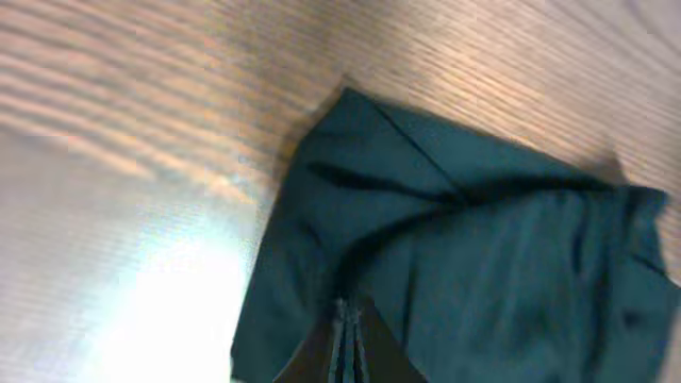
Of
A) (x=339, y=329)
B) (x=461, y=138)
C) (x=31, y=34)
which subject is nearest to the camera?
(x=339, y=329)

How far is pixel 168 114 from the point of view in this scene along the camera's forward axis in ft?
0.65

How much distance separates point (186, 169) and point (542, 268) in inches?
10.21

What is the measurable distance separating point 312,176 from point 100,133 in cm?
12.0

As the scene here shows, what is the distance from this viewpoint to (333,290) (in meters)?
0.23

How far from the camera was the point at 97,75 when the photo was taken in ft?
0.61

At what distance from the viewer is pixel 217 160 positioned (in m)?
0.20

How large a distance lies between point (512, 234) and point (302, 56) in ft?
0.63

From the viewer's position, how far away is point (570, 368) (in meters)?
0.27

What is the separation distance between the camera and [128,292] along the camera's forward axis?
198 millimetres

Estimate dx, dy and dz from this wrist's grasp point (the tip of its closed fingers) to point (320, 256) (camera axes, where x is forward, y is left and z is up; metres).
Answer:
(0.129, 0.014, -0.008)

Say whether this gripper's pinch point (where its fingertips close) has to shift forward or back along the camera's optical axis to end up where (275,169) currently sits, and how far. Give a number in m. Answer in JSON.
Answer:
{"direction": "forward", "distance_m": 0.118}

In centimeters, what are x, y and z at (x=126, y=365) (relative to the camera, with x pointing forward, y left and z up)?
(20.0, 12.7, -10.2)

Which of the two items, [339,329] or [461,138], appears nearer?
[339,329]

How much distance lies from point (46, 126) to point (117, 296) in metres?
0.10

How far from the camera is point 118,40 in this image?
0.19 meters

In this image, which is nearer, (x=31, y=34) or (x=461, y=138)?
(x=31, y=34)

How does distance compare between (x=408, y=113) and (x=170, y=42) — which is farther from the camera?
(x=408, y=113)

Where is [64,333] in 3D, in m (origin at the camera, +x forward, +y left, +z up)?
(0.192, 0.157, -0.079)

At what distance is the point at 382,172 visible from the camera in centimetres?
22.9

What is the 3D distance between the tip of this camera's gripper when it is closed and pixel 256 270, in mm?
131

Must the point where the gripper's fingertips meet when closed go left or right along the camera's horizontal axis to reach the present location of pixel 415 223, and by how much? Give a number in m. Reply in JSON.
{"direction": "right", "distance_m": 0.050}

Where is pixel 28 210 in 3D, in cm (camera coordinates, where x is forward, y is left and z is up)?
(18.3, 16.9, -1.0)

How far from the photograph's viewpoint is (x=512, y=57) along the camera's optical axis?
247 mm

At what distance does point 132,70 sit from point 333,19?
12.1 cm

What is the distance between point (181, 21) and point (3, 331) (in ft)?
0.64

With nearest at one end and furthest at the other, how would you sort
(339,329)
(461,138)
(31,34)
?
1. (339,329)
2. (31,34)
3. (461,138)
